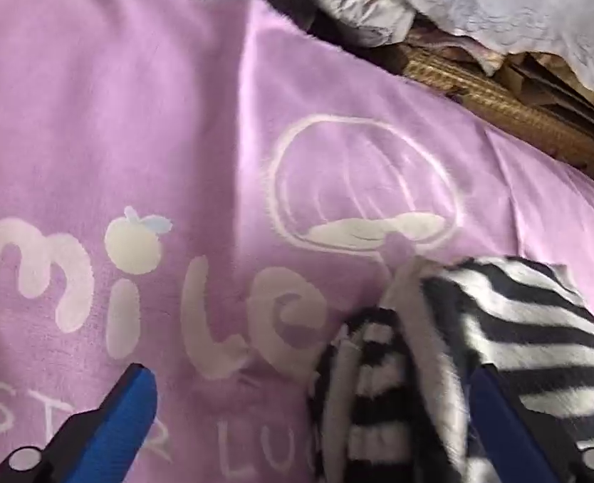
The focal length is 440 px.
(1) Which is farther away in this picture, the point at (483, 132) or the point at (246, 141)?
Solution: point at (483, 132)
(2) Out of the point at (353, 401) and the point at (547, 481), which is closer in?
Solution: point at (547, 481)
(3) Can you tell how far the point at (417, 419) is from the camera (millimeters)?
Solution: 146
